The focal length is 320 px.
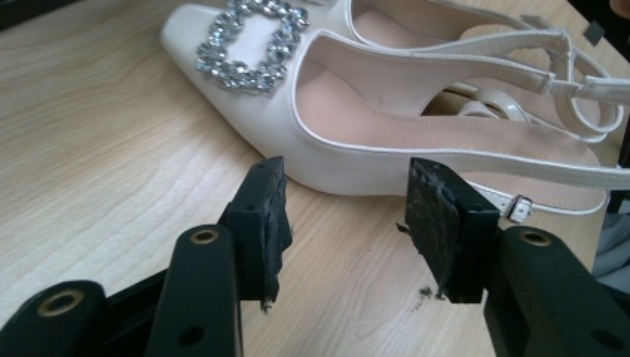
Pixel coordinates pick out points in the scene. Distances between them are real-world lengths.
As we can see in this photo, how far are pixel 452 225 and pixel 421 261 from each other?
0.399 feet

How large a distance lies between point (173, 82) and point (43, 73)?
56 mm

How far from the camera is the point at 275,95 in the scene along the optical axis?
0.477ft

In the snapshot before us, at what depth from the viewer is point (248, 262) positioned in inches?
3.01

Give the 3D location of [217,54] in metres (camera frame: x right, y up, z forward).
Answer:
(-0.045, 0.057, 0.147)

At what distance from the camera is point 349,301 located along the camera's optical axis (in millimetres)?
166

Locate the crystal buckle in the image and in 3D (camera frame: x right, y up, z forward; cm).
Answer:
[248,45], at (-3.1, 6.2, 14.9)

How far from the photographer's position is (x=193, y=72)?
0.508 feet

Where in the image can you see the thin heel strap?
(565, 82)

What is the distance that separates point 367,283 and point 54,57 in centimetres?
19.4

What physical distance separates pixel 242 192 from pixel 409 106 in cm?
13.9

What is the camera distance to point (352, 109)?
191 millimetres

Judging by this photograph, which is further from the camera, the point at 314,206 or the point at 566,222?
the point at 566,222

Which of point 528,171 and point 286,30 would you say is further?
point 286,30

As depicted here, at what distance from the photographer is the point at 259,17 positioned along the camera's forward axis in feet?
0.517

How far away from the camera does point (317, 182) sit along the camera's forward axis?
16.7 cm

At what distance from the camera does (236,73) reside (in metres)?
0.146

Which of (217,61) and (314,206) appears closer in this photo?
(217,61)

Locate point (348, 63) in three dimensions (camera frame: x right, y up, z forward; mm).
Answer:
(19, 65, 181)
